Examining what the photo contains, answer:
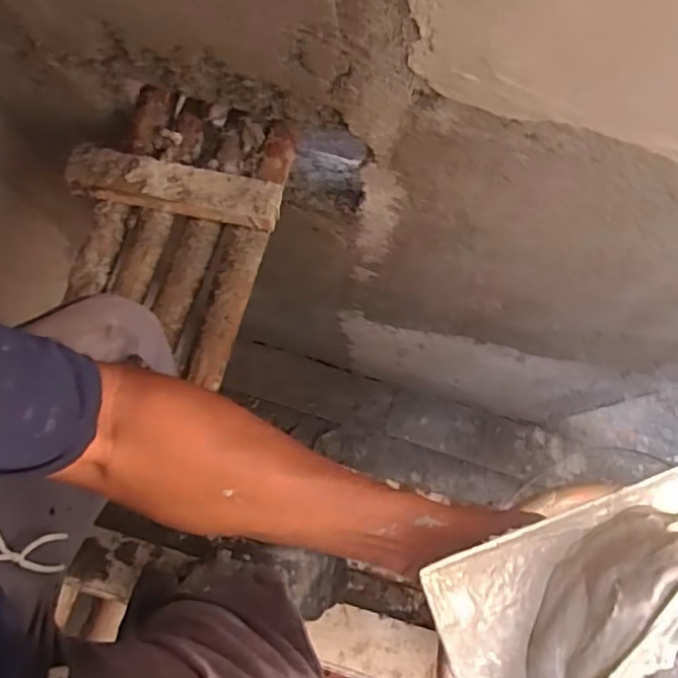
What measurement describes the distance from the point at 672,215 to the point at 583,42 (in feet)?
0.988

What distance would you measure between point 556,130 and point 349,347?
1.247m

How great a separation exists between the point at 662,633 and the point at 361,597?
1.214 ft

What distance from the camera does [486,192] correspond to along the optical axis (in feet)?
2.593

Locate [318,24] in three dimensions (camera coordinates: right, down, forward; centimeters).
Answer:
(-1.9, -29.4, 57.7)

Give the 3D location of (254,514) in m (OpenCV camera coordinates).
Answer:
(-0.053, 0.110, 0.389)

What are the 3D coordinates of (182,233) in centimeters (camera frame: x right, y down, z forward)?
(-20.4, -13.7, 80.4)

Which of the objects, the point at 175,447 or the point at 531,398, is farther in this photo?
the point at 531,398

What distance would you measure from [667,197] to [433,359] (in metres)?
1.016

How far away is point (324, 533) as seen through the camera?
40.1 centimetres

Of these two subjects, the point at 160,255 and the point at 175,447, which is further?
the point at 160,255

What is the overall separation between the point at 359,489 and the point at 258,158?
0.542 m

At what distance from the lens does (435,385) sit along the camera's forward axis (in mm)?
1972

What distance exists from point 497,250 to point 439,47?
436mm

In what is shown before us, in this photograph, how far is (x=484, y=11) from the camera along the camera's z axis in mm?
509

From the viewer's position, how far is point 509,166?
0.722 metres

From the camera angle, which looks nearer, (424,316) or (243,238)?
(243,238)

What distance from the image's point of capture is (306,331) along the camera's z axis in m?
1.788

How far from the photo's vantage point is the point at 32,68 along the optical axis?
786 millimetres

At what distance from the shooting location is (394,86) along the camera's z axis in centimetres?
63.8

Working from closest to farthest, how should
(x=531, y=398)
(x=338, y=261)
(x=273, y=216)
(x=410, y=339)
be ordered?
(x=273, y=216)
(x=338, y=261)
(x=410, y=339)
(x=531, y=398)

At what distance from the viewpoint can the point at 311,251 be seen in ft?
3.910

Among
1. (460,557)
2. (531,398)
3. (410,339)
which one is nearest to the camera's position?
(460,557)
